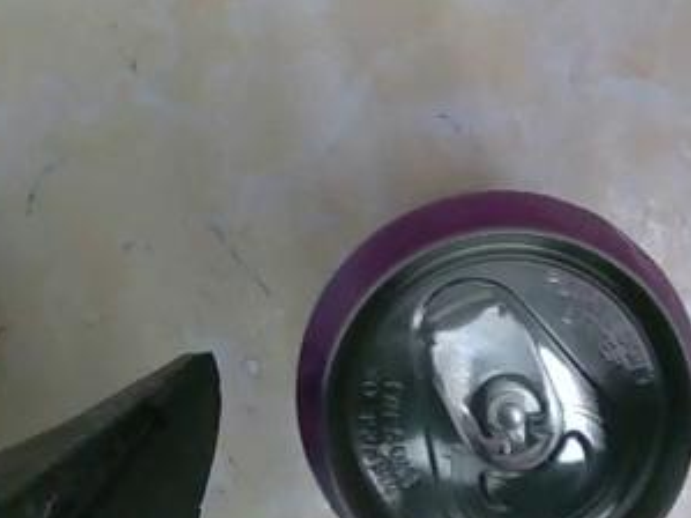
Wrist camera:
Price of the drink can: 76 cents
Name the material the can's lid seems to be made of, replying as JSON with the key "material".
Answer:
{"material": "metal"}
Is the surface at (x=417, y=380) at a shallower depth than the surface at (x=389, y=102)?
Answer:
Yes
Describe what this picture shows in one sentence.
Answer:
A purple-rimmed drink can with a silver pull-tab lid is seen from above on a mottled beige surface, with a dark gripper finger at the lower left.
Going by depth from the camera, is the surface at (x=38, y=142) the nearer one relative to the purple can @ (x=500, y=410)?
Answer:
No
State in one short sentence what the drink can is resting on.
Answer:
The can is resting on a light, mottled beige surface.
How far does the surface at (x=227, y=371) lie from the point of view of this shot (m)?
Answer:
0.248 meters
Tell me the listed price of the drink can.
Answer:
76 cents
